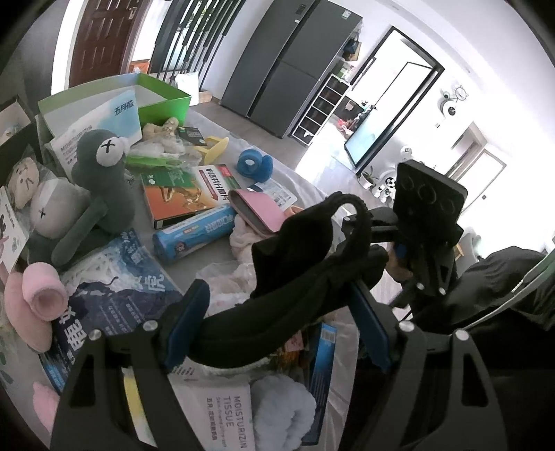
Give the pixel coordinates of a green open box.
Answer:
(163,101)

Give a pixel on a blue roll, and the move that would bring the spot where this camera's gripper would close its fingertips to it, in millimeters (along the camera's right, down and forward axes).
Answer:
(194, 236), offset (-89, -25, 84)

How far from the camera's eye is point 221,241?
0.25m

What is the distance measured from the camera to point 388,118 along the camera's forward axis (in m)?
2.52

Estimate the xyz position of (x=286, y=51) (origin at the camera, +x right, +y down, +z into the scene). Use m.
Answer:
(0.087, -1.784, 1.614)

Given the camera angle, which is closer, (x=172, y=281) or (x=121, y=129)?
(x=172, y=281)

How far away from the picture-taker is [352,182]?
2579 mm

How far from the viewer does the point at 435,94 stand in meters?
1.76

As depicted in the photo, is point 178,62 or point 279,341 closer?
point 279,341

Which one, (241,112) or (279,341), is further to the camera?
(241,112)

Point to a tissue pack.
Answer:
(222, 413)

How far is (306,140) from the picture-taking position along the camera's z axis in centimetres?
245.6

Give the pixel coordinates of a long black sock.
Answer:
(294,250)

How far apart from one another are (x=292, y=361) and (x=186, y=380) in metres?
0.11

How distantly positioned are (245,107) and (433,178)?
2.42 m

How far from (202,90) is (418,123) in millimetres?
2805

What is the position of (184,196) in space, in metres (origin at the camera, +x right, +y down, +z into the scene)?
(-0.122, -0.040, 0.255)

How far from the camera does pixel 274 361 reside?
178mm

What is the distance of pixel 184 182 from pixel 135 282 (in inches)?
6.21

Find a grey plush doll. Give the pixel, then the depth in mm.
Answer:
(100, 180), 138 mm

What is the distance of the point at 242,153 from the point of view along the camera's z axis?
1.214 feet

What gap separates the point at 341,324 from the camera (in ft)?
0.88
